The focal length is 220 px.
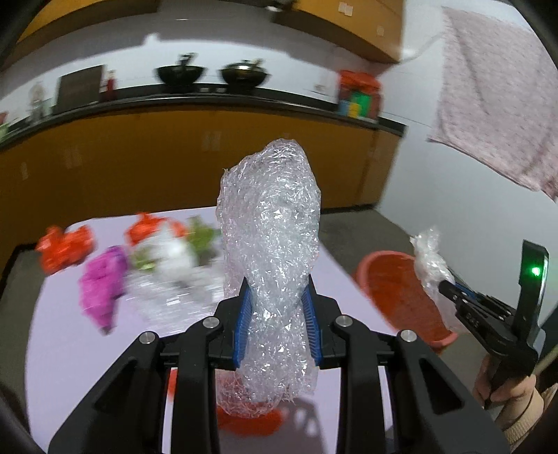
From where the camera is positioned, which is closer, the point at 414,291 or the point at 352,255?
the point at 414,291

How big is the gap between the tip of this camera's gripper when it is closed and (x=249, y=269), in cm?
2.5

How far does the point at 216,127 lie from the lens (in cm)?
96.2

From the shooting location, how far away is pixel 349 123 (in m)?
1.263

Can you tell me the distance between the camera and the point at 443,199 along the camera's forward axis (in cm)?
128.5

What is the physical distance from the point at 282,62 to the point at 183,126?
1.064 m

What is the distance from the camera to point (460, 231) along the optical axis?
46.26 inches

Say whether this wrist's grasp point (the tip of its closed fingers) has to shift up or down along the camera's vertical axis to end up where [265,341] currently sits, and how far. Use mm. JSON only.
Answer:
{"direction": "down", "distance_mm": 27}

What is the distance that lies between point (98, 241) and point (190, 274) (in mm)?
272

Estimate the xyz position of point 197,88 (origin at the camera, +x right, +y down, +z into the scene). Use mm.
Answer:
(-480, -813, 1009)

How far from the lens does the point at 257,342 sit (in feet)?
0.338

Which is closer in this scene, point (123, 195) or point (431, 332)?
point (431, 332)

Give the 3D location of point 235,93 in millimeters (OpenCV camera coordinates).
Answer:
(-268, -836, 1137)

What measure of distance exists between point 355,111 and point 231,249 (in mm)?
1919

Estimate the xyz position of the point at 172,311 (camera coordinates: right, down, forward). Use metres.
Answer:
(-0.119, 0.095, 0.207)

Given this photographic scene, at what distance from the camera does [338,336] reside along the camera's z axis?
70 mm

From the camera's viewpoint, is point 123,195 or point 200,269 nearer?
point 200,269

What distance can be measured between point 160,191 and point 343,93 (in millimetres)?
1675

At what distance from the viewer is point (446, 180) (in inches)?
48.93

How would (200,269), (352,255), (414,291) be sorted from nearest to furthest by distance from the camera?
1. (200,269)
2. (414,291)
3. (352,255)

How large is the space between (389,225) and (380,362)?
191.5cm

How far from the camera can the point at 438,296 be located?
206mm

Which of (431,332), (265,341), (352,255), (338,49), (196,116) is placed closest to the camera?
(265,341)

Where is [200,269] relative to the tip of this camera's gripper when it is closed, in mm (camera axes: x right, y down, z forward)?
(-102, 20, 134)

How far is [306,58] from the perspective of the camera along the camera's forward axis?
1.385 m

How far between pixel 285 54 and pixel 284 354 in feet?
6.202

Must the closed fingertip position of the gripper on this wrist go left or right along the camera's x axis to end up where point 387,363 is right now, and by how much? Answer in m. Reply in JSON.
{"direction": "right", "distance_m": 0.041}
